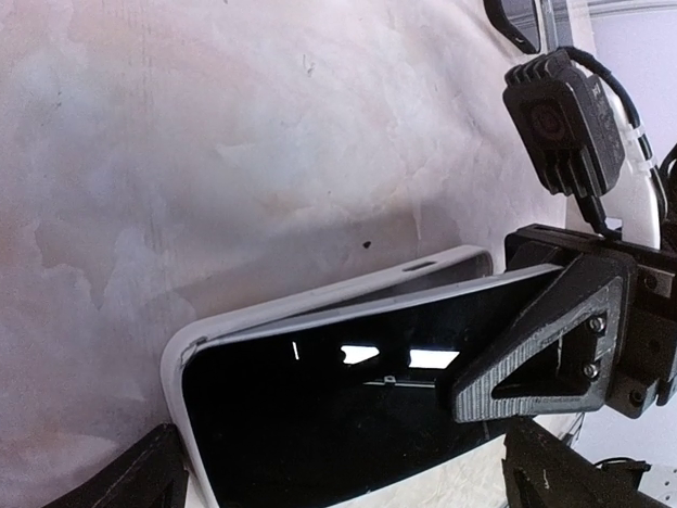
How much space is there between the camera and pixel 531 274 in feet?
0.410

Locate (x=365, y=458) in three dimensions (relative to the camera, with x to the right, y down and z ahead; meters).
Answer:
(0.009, 0.065, 0.111)

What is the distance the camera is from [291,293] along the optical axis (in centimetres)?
12.1

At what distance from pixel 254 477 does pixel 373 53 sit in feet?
0.505

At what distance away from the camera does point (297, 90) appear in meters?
0.116

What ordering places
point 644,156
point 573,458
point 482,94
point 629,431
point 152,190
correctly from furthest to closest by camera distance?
point 629,431 > point 482,94 > point 644,156 > point 152,190 > point 573,458

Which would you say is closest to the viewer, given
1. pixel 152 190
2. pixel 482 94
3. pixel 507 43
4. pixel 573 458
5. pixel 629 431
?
pixel 573 458

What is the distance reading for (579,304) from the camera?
0.371ft

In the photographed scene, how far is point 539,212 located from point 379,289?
7.88 inches

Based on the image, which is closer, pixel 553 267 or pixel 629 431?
pixel 553 267

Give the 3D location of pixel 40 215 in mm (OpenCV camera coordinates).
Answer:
(-70, -9, 71)

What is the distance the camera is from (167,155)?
0.299 feet

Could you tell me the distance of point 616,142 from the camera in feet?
0.364

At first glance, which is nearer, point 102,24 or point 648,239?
point 102,24

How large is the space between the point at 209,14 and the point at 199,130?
0.037 meters

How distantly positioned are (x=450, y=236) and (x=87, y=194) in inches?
6.03

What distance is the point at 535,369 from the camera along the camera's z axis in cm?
12.9

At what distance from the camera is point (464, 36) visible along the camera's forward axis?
182 mm

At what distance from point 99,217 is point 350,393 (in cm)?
8.2

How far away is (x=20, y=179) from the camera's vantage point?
0.066 meters

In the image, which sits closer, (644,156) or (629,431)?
(644,156)

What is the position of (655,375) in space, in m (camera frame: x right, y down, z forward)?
(0.128, 0.048, 0.112)

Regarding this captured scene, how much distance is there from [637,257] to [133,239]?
17.7cm
